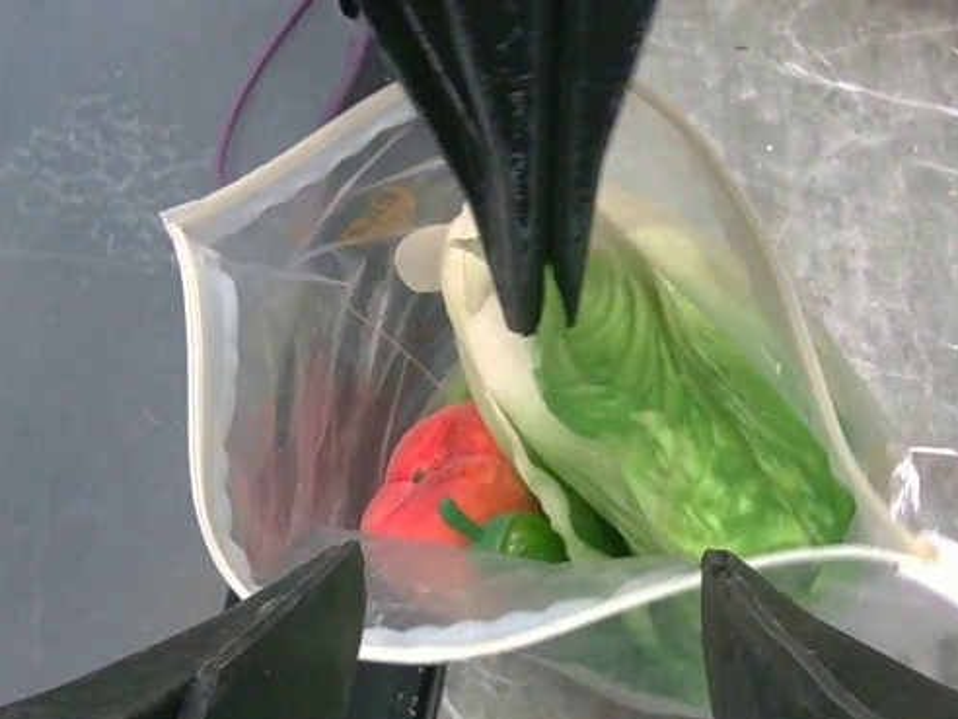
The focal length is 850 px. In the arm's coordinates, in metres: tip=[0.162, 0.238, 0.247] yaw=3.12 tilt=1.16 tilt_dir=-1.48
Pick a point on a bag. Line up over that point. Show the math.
Bag: pixel (602, 614)
Where the gripper would land: (563, 589)
Gap right in the image ≈ 0.009 m
Gap up in the image ≈ -0.006 m
Image right, in the arm's axes = (cos(yaw), sin(yaw)) = (cos(3.12), sin(3.12)) = (-1.000, 0.022)
Image up, in the arm's axes = (-sin(yaw), cos(yaw)) = (-0.022, -1.000)
Move = gap right × image right + gap up × image up = 0.009 × (-1.000, 0.022) + (-0.006) × (-0.022, -1.000) = (-0.009, 0.006) m
New position = tip + move = (0.162, 0.238) + (-0.009, 0.006) = (0.153, 0.244) m
Length of the move = √((-0.009)² + 0.006²) = 0.011 m
Already lined up (within 0.02 m)? 0.011 < 0.02, so yes
